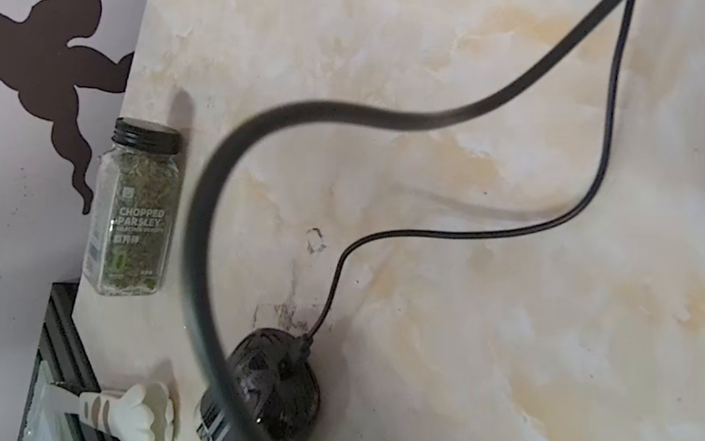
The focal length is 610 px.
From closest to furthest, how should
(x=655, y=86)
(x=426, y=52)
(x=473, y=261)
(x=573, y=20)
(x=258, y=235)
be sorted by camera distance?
(x=655, y=86) < (x=573, y=20) < (x=473, y=261) < (x=426, y=52) < (x=258, y=235)

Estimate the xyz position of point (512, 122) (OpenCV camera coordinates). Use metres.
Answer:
(0.057, -0.033, 0.218)

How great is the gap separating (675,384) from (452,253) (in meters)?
0.086

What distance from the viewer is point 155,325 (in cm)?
42.7

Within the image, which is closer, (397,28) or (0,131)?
(397,28)

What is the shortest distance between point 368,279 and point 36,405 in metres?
0.479

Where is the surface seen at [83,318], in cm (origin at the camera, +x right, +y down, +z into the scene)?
(-23.7, 7.9, 53.9)

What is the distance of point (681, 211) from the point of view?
0.174m

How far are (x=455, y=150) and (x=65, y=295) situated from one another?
1.630 feet

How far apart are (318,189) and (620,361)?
159 millimetres

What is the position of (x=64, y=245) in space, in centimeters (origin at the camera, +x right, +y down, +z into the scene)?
(-28.5, 2.1, 60.5)

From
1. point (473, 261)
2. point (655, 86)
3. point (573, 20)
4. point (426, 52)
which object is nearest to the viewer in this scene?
point (655, 86)

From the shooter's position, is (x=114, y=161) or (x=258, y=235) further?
(x=114, y=161)

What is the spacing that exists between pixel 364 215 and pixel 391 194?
0.018 m

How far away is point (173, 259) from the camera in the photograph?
0.414 m

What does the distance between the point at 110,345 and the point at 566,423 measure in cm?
38.8

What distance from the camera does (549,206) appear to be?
0.205 metres

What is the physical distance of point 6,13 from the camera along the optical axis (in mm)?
492

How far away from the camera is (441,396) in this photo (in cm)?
23.5

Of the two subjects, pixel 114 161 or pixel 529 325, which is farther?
pixel 114 161

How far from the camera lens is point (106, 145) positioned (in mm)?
586

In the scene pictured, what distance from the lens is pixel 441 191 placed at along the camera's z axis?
0.788ft

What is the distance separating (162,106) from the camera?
0.444 meters
